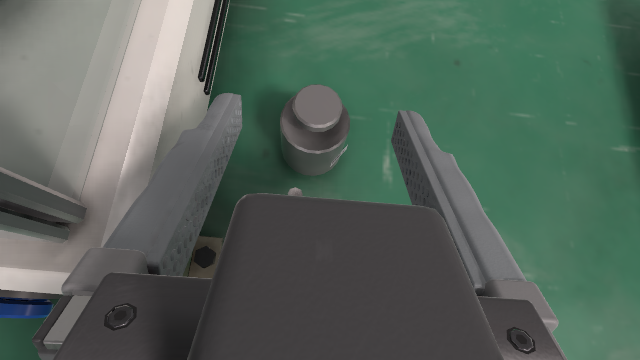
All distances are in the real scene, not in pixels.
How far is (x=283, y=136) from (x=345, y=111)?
1.58 inches

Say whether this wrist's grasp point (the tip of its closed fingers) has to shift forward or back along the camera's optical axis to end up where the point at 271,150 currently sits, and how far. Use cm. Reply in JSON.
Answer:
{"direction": "forward", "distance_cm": 7.5}

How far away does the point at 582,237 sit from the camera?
0.785 ft

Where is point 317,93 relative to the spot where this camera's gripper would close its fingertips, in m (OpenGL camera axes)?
(-0.001, 0.018, -0.023)

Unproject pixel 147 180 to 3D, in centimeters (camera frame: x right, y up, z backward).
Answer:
(-7.4, 0.0, -14.9)

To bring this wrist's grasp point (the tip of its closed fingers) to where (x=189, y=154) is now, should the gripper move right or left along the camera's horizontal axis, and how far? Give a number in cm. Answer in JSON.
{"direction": "left", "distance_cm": 4.2}

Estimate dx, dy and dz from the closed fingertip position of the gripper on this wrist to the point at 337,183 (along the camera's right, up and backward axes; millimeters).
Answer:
(12, -32, -71)

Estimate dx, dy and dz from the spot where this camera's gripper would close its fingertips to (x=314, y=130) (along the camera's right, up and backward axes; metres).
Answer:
(-0.003, -0.003, -0.021)

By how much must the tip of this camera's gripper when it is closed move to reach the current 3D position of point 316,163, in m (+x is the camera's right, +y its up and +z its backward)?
(-0.002, -0.019, -0.048)

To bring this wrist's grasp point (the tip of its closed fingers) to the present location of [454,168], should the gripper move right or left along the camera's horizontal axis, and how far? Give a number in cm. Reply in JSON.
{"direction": "right", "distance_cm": 4.9}

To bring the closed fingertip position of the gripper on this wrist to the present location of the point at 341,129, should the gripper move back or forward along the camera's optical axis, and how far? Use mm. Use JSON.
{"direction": "forward", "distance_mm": 37}

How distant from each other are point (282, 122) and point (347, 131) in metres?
0.04

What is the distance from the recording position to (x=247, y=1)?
27.9 cm

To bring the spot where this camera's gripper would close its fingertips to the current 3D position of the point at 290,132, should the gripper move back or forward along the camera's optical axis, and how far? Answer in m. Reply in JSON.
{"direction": "forward", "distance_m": 0.034}

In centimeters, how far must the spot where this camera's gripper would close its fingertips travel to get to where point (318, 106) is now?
2.3

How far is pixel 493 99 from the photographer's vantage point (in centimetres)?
26.9

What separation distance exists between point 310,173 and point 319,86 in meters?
0.06

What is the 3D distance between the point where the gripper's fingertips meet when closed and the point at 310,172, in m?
0.07

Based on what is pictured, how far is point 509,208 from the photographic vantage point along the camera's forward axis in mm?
242

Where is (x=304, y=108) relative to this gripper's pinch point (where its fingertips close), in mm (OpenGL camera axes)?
(-8, 9, -20)
